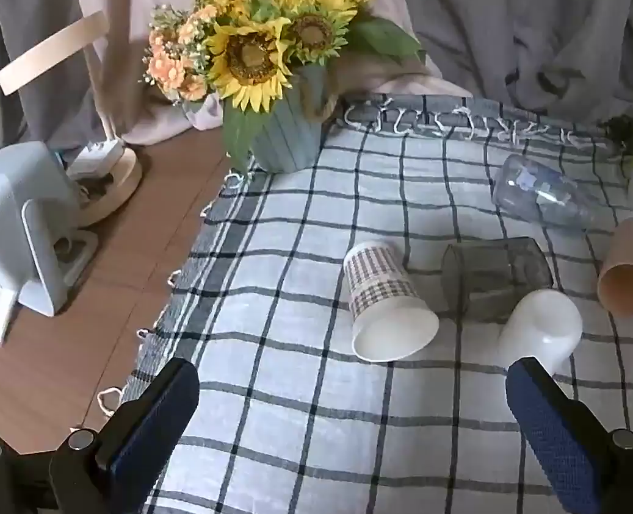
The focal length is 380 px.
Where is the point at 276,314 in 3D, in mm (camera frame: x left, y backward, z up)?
(40, -369, -57)

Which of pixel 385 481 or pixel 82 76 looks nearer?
pixel 385 481

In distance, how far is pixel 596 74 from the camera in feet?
1.196

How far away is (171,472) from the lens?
10.74 inches

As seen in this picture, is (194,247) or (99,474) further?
(194,247)

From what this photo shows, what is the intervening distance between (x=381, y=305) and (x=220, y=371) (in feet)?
0.544

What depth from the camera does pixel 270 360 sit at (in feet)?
1.105

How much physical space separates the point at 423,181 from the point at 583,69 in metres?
0.291

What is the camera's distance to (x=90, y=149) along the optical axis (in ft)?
1.809

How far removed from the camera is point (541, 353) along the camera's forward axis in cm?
25.2

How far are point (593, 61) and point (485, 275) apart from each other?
0.345m

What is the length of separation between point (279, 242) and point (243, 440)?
224 millimetres

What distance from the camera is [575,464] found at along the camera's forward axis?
57 mm

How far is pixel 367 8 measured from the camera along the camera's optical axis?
43.6cm

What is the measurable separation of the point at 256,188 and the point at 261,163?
0.041 metres

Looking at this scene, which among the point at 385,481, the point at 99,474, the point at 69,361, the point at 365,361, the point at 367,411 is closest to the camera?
the point at 99,474

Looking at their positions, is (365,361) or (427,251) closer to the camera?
(365,361)

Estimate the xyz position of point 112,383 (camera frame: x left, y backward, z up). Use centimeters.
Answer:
(21.9, -33.9, -13.3)

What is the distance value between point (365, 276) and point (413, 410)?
0.400ft

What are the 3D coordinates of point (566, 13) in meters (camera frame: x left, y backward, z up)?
(-0.336, -0.351, 0.342)

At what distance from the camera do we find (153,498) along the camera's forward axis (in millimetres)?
257

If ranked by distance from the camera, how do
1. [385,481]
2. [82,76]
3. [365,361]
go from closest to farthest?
1. [385,481]
2. [365,361]
3. [82,76]

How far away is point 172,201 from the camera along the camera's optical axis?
524 mm
